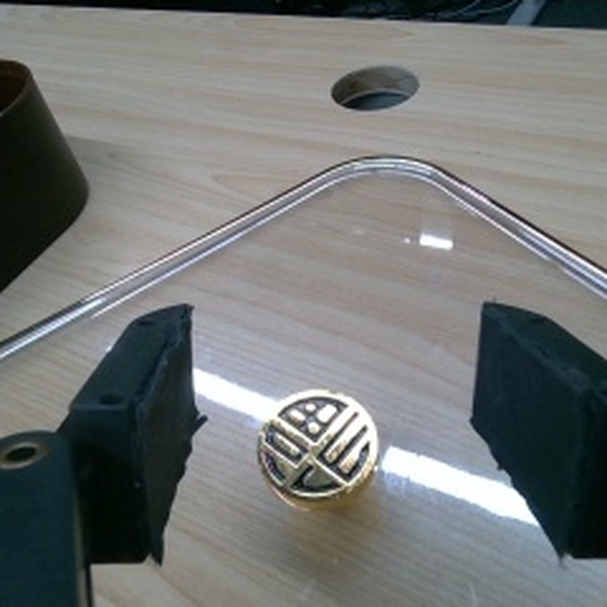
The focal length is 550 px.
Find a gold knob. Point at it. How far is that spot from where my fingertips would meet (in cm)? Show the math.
Where the fingertips would meet: pixel (330, 335), depth ≈ 11.2 cm
Gold knob: pixel (317, 448), depth ≈ 14.7 cm
Forward = object depth − fingertip depth = 14.7 − 11.2 = 3.5 cm
Right of the fingertips ≈ -0.1 cm
Down from the fingertips ≈ 3.2 cm
Straight-line distance = √(forward² + right² + down²) = √(3.5² + (-0.1)² + 3.2²) = 4.7 cm
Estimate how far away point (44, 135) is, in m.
0.25
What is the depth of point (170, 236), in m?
0.26
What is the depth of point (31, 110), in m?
0.24
